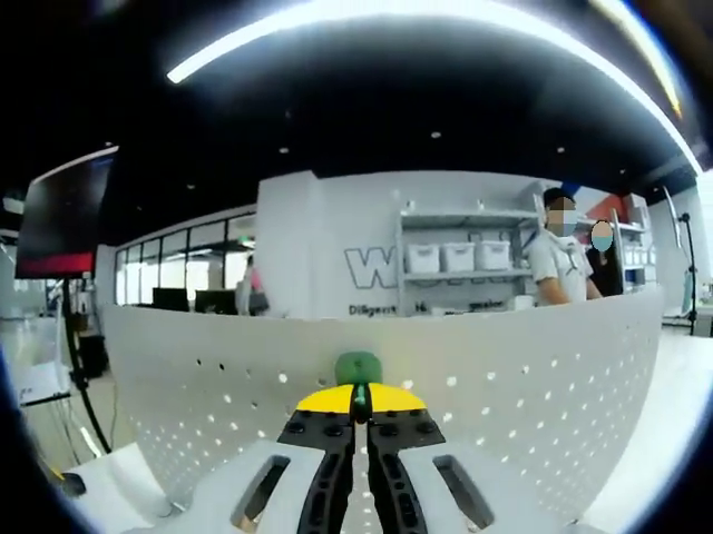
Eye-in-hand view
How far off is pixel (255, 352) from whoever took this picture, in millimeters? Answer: 135 mm.
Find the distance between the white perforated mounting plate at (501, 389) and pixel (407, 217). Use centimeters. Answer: 204.4 cm.
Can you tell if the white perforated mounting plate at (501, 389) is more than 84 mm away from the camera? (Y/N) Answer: Y.
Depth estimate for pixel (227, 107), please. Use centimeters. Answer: 150.8 cm.
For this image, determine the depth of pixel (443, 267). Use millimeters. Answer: 1990 mm.
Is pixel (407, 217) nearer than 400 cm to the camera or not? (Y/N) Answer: Y.
